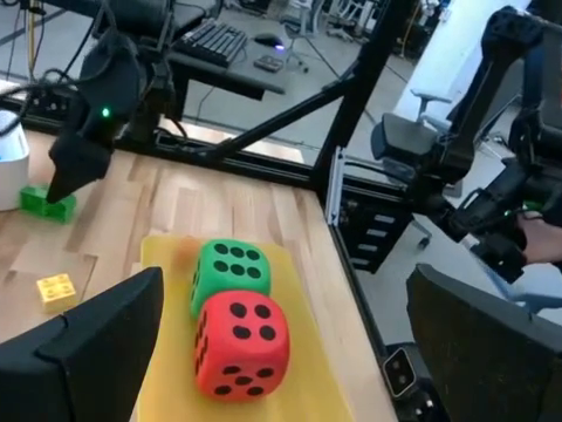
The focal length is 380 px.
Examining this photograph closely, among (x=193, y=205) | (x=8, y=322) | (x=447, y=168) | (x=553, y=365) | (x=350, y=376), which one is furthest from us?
(x=447, y=168)

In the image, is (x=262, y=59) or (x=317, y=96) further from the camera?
(x=262, y=59)

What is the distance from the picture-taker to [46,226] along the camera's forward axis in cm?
47.6

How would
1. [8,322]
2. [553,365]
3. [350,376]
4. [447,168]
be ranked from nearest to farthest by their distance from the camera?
[553,365], [8,322], [350,376], [447,168]

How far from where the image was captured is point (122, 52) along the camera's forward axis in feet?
1.210

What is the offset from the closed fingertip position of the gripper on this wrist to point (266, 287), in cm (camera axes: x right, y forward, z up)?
(-1.7, 30.7, -6.4)

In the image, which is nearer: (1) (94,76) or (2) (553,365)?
(2) (553,365)

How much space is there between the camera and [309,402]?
0.402 m

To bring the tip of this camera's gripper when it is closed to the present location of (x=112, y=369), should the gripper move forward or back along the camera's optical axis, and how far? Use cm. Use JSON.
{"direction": "back", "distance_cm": 3.7}

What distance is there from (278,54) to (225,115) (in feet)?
5.102

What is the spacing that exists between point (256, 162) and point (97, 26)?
423 mm

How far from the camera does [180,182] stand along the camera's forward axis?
2.176 feet

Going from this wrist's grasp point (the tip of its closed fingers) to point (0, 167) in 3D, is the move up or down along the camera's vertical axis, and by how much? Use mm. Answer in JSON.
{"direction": "up", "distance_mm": 74}

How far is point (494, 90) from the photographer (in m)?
0.709

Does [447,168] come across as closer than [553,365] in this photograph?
No

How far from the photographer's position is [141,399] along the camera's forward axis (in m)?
0.347

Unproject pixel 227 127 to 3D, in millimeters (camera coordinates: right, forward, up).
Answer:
(-394, 2757, 611)

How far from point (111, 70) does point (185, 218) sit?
10.52 inches

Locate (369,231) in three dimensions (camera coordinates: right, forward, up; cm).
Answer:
(19.5, 86.9, -4.6)

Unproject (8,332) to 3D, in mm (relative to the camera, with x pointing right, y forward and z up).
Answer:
(-271, 351, -121)

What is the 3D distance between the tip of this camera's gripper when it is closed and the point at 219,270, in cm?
30.6

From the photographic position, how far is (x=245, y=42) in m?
1.378

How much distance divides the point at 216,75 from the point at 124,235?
0.692 metres

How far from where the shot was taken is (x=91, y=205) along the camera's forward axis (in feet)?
1.764

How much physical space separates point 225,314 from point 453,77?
3.273m

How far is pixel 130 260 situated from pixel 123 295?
0.433m

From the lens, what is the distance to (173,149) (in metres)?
0.709
